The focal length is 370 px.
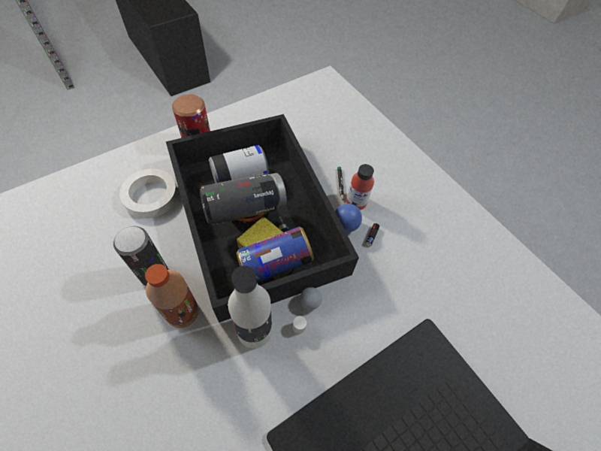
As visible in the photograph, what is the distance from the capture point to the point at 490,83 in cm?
239.2

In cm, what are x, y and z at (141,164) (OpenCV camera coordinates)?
(-35.4, -13.5, 82.6)

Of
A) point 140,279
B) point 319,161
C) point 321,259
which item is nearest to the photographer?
point 140,279

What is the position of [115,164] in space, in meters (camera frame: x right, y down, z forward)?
(-0.411, -0.134, 0.822)

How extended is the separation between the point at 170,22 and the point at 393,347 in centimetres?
192.0

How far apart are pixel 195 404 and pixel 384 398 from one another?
0.30 metres

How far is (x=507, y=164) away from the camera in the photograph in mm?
2024

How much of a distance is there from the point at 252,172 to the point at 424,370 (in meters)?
0.48

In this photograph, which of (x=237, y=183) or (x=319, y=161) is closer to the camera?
(x=237, y=183)

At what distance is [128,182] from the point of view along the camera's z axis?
2.524ft

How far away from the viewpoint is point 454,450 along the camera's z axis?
1.817 feet

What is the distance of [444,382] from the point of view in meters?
0.60

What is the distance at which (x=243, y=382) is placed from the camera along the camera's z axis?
23.63 inches

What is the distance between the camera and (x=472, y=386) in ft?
1.98

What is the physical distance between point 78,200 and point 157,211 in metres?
0.18

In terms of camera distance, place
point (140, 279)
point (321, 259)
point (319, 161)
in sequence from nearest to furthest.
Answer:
1. point (140, 279)
2. point (321, 259)
3. point (319, 161)

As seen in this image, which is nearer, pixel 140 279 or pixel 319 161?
pixel 140 279

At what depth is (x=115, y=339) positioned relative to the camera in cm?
62.6

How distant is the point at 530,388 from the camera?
0.62 m

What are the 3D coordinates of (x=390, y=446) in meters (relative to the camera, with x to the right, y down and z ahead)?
(0.134, 0.329, 0.553)

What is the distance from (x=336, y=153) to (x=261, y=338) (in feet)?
1.54

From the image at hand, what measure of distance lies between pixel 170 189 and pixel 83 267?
0.22m
